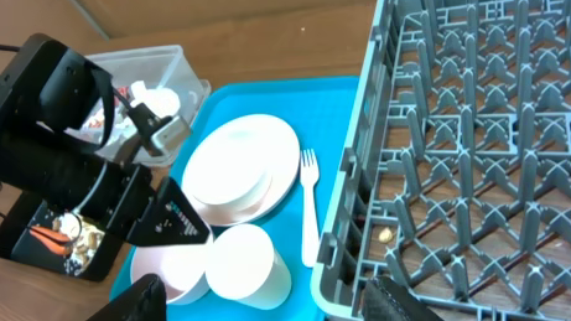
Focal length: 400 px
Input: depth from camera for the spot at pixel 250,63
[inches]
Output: 29.2
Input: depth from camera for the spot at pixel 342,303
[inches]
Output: 15.1
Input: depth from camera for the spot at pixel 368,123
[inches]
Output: 18.2
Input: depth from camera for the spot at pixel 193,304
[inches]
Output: 19.5
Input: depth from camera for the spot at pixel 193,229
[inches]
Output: 15.5
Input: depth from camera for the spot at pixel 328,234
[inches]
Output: 14.8
